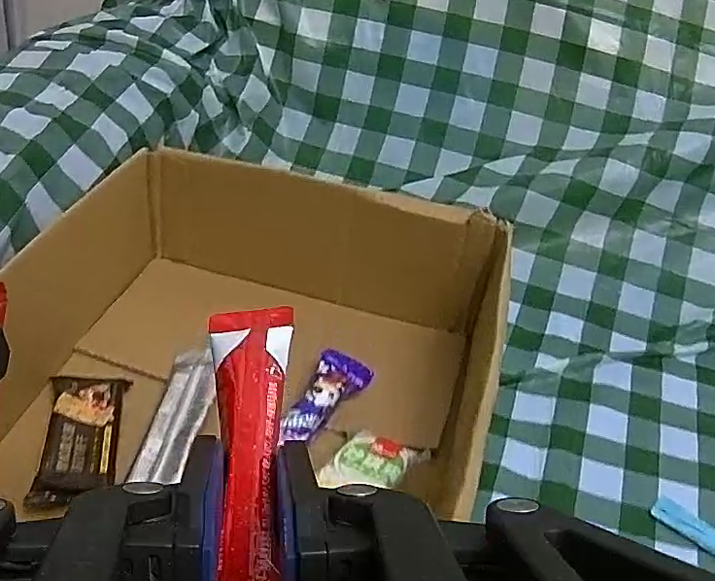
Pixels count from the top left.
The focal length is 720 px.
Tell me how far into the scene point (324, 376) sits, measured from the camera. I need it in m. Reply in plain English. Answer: Looking through the camera, point (324, 376) is about 0.455 meters away.
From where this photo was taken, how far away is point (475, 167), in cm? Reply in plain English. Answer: From the viewpoint of this photo, point (475, 167) is 69.2 centimeters away.
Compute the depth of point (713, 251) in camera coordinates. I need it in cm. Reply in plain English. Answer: Along the camera's viewing axis, point (713, 251) is 63.8 centimeters out.
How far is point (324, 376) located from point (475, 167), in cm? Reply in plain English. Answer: Straight-line distance, point (324, 376) to point (475, 167): 32.2 centimeters.
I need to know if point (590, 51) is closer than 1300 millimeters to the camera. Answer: Yes.
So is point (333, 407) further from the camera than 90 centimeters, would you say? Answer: No.
